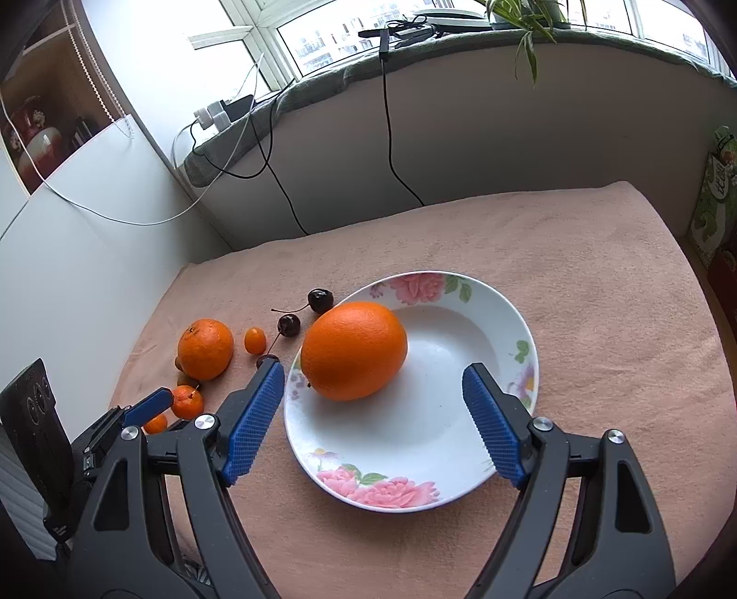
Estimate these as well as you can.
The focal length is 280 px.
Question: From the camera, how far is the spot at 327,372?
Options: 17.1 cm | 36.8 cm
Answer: 17.1 cm

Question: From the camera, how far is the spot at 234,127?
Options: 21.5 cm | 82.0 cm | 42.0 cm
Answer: 42.0 cm

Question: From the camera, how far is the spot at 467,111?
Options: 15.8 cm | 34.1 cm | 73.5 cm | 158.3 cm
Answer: 34.1 cm

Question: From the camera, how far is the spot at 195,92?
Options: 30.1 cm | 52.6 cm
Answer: 52.6 cm

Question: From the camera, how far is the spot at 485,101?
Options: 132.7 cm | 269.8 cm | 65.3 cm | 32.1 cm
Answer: 32.1 cm

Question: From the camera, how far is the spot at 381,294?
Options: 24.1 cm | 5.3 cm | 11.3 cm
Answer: 24.1 cm

